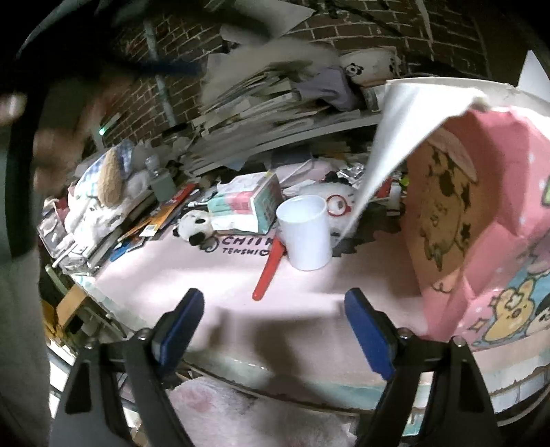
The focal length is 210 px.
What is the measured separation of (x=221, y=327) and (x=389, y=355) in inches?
4.97

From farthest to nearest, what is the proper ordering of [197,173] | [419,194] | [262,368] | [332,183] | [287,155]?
[197,173] > [287,155] > [332,183] > [419,194] > [262,368]

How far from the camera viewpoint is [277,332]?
0.14m

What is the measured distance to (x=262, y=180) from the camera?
0.24 meters

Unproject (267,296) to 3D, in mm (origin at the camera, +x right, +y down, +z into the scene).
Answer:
(-6, 52, 166)

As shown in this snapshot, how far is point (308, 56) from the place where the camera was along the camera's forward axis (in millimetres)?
355

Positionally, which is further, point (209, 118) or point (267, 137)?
point (209, 118)

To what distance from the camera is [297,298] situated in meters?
0.16

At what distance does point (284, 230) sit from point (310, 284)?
0.161ft

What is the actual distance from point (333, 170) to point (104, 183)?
37.7cm

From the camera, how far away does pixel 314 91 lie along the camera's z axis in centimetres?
31.2

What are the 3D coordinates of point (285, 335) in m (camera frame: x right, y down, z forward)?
(0.008, 0.071, 0.133)

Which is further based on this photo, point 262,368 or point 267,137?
point 267,137

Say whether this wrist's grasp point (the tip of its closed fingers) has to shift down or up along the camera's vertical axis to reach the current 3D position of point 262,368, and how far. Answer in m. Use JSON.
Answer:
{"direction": "down", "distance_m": 0.051}

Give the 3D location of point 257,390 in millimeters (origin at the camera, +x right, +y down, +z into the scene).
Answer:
(-11, 98, 104)

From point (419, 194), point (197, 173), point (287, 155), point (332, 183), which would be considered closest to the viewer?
point (419, 194)

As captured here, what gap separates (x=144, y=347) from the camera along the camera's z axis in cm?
6.2

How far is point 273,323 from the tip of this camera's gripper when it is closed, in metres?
0.03

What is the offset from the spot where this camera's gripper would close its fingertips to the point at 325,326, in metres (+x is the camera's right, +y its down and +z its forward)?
(0.034, 0.027, 0.002)

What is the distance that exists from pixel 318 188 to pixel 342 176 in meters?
0.11

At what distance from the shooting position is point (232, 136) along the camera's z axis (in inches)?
14.94

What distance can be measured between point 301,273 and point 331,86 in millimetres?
331

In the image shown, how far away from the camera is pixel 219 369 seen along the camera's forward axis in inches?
4.73

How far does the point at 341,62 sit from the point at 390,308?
39.3 centimetres

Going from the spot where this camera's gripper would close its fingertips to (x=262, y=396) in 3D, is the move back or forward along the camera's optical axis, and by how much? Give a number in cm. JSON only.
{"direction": "back", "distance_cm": 2.8}

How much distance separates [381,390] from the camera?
0.08 meters
